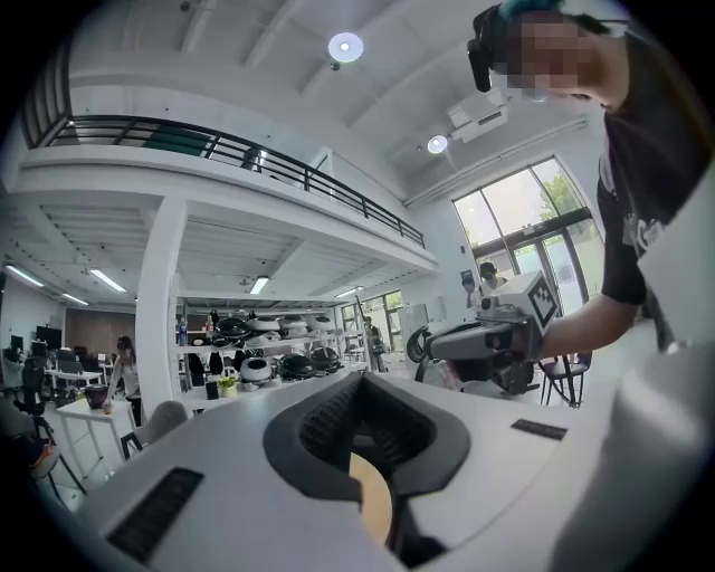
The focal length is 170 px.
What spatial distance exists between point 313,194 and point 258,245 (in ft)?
3.920

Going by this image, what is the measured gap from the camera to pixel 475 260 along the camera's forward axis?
13.069 feet

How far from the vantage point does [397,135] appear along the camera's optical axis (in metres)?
3.405

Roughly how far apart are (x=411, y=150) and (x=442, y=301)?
433.3 cm

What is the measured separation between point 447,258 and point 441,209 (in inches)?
61.45

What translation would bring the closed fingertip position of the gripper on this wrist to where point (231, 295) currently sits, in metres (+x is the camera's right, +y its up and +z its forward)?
(-1.076, -0.005, 1.093)

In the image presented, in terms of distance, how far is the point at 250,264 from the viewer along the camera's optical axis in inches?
109.81

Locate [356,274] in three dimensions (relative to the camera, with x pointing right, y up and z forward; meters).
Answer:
(-0.096, 0.355, 4.202)

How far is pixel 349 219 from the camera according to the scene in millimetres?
2225

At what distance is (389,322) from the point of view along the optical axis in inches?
226.24

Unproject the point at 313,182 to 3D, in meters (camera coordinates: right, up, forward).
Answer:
(-0.782, 1.749, 2.470)

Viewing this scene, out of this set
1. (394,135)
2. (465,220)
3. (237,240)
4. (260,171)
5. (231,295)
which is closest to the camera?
(231,295)

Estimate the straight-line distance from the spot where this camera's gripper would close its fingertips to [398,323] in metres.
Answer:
5.646

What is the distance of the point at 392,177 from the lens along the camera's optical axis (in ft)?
14.674

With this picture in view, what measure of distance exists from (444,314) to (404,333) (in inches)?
48.34

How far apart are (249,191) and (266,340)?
1451 mm

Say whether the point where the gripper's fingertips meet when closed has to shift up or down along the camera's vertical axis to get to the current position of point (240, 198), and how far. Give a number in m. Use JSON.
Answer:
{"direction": "up", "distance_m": 0.920}

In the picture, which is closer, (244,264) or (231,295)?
(231,295)

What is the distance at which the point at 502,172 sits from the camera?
3.277m

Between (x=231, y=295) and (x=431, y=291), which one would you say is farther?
(x=431, y=291)

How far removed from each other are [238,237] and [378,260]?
271.1cm

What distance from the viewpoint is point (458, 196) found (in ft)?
14.131

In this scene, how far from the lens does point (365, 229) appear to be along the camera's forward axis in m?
2.514

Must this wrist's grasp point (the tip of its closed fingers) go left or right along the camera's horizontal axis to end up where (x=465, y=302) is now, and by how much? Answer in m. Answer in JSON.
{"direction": "right", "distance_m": 2.693}

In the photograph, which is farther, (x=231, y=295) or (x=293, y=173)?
(x=293, y=173)

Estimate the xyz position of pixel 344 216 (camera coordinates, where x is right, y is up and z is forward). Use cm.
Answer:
(-21.7, 97.4, 216.2)

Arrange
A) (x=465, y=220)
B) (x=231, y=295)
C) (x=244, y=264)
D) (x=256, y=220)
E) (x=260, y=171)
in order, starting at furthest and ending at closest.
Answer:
(x=465, y=220), (x=244, y=264), (x=260, y=171), (x=256, y=220), (x=231, y=295)
